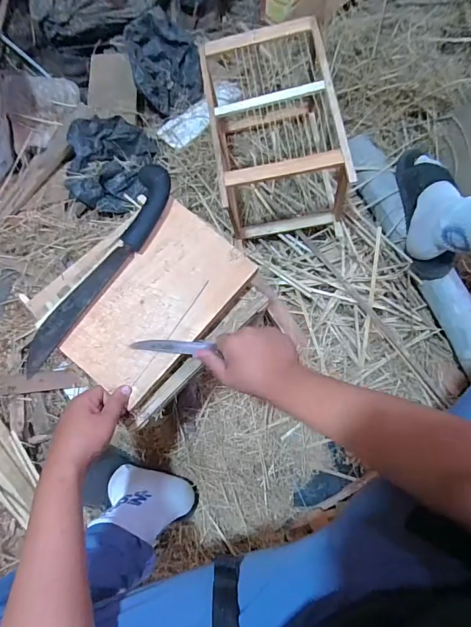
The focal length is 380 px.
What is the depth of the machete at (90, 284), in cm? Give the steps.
Edge pixels: (163, 166), (27, 377)
Physical size ≈ 37.1 cm
Apparent size = √((163 − 27)² + (377 − 166)²) = 251 px
Distance = focal length × physical size / apparent size = 380 × 37.1 / 251 = 56.2 cm
